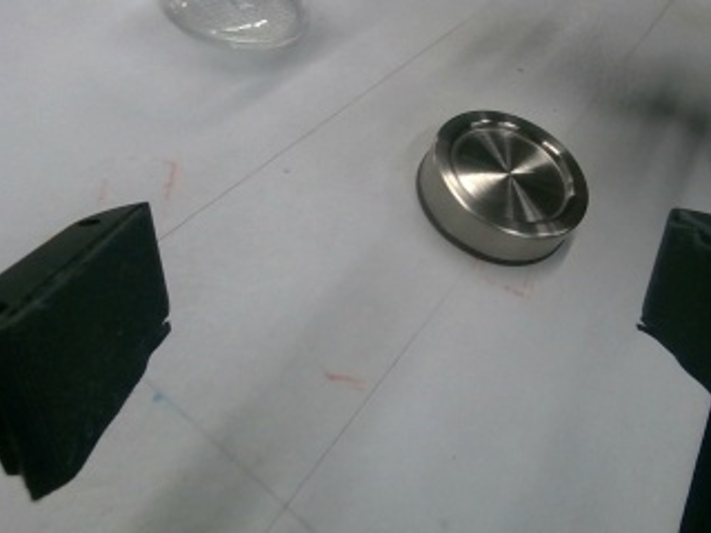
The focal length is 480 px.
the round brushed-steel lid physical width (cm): 7
